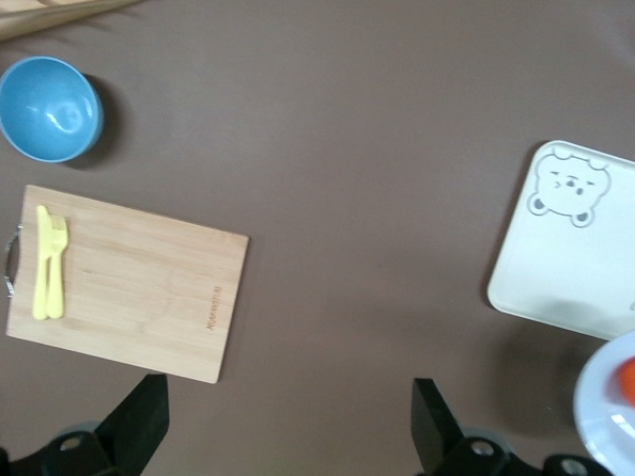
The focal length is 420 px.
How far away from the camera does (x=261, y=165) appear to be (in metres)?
0.61

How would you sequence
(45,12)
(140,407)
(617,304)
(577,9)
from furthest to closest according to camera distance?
(617,304), (577,9), (45,12), (140,407)

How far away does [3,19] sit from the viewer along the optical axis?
1.829ft

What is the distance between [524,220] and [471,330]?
18.6cm

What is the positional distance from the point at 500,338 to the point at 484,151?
0.962 feet

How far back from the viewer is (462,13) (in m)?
0.59

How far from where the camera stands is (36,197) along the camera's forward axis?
0.60 meters

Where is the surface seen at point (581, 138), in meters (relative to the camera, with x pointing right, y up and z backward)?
(0.390, 0.148, -0.611)

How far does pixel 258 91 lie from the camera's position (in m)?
0.60

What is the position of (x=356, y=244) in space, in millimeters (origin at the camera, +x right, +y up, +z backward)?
(59, -11, -629)

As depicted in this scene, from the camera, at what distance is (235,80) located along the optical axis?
597 mm

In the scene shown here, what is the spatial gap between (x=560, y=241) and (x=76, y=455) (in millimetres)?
679

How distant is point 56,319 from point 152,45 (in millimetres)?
435

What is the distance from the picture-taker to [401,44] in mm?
593

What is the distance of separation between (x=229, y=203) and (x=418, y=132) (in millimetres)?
298

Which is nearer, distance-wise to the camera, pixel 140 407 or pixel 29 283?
pixel 140 407

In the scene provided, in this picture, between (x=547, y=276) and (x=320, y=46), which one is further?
(x=547, y=276)

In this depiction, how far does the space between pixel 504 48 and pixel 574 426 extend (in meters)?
0.60

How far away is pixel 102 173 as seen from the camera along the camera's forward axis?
2.005 ft

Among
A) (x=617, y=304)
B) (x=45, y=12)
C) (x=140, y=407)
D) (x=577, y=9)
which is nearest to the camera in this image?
(x=140, y=407)

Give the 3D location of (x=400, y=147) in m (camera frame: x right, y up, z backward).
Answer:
(0.122, 0.133, -0.611)

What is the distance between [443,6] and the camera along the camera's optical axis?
0.59 meters

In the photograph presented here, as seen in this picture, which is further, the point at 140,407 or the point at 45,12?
the point at 45,12
